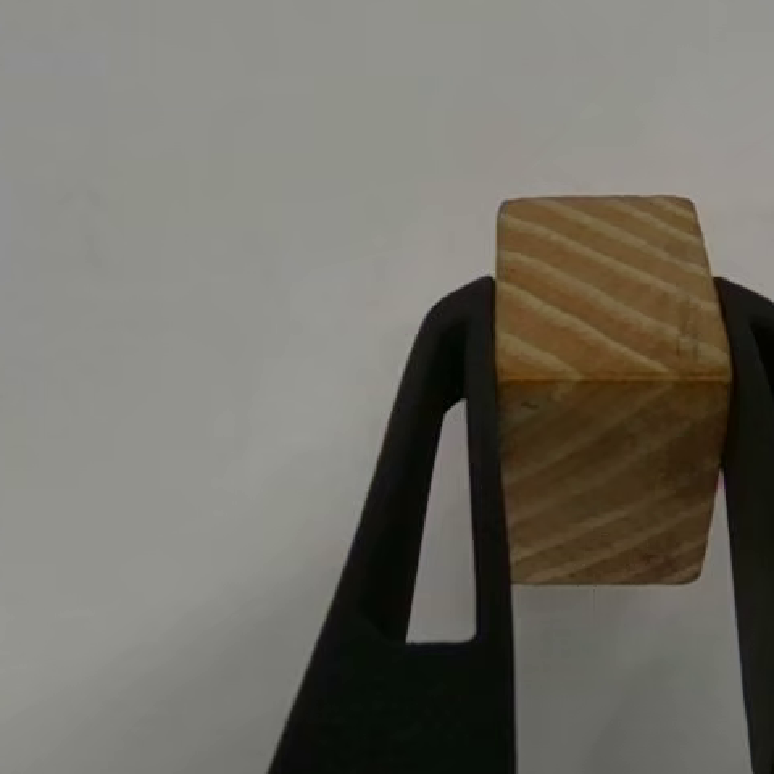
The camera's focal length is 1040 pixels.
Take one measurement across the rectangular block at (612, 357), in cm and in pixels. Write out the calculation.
Actual size: about 4.8 cm
Endpoints: (610, 197), (616, 584)
Size in pixels = sqrt((616 - 610)^2 + (584 - 197)^2) = 387 px
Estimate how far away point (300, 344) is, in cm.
15.9
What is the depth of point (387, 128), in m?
0.162
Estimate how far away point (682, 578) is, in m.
0.129
